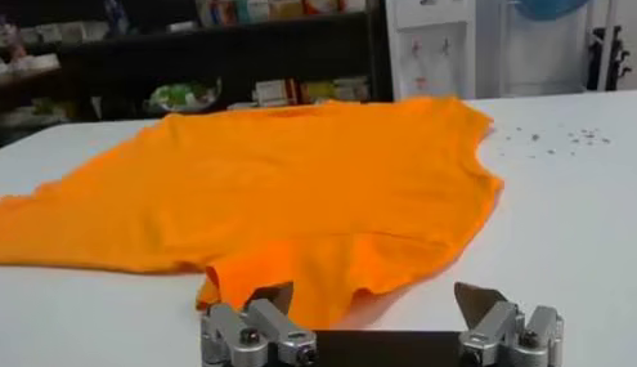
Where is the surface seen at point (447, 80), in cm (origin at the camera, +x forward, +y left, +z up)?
(153.8, -48.0, 38.3)

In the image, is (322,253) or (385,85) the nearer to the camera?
(322,253)

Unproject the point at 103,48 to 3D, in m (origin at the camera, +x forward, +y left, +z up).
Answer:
(2.280, 1.104, 0.697)

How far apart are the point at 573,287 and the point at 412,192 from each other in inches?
6.77

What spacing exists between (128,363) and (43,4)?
2.59 m

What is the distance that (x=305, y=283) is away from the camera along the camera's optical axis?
0.30m

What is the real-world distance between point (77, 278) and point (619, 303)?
0.41 m

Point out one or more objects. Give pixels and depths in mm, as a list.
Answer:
- shirt (285, 189): 454 mm

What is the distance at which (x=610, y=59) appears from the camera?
1.49m

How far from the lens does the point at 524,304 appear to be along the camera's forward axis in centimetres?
25.3

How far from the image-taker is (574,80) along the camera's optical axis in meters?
1.72

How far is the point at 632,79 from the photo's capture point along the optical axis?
1.66 metres

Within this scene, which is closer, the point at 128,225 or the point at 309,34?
the point at 128,225

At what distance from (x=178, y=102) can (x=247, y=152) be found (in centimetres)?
155.9

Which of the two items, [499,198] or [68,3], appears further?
[68,3]

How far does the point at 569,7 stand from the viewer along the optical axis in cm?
128.0

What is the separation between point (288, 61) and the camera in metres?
2.02

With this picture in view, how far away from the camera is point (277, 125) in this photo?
0.65 metres
